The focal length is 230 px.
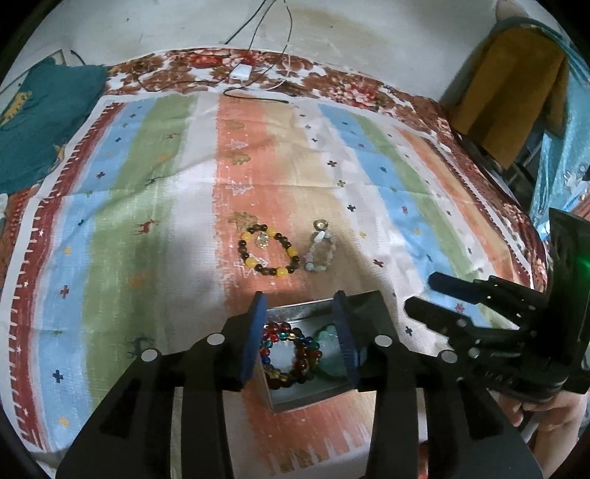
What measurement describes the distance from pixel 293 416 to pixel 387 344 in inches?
7.31

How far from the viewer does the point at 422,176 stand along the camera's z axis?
568 millimetres

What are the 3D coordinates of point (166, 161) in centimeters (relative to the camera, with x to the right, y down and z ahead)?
(-23.3, -14.3, 32.9)

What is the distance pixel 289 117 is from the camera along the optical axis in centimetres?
53.1

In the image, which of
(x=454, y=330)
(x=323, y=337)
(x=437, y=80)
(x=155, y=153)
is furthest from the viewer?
(x=437, y=80)

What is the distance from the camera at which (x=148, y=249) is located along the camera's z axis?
243 millimetres

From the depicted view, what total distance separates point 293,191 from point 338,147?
21.2cm

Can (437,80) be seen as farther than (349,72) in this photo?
Yes

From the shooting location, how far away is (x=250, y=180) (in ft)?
1.187

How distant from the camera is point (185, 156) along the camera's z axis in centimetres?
34.8

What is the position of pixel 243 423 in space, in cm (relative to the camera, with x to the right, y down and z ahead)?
(-5.5, 17.9, 16.7)

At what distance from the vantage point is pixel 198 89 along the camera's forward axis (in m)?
0.516

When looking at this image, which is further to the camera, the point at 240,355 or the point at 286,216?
the point at 286,216

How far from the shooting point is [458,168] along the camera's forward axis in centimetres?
77.9

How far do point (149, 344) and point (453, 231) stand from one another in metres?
0.621

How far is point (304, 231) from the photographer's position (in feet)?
1.090

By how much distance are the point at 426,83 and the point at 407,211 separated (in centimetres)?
110.1

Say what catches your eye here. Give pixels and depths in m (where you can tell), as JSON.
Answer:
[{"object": "striped cloth", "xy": [155, 206], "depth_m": 0.279}, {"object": "white plug", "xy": [242, 72], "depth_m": 0.623}, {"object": "small grey metal box", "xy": [295, 310], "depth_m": 0.210}, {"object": "teal cushion", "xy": [33, 111]}]
